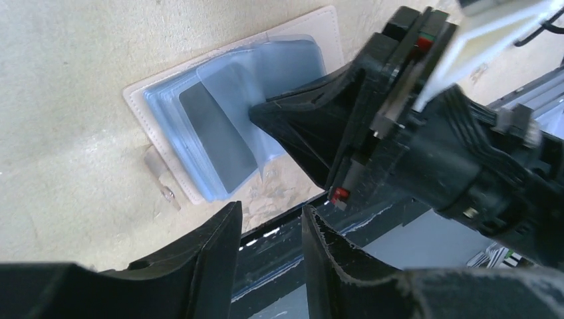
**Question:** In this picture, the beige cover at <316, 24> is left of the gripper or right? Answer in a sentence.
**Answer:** That's right.

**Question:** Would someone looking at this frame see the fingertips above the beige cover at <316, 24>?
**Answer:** No.

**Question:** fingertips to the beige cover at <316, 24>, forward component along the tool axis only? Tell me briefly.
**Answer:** Close to 14.2 cm.

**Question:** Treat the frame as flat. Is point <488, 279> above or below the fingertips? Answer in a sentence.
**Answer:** In the frame, point <488, 279> is below the fingertips.

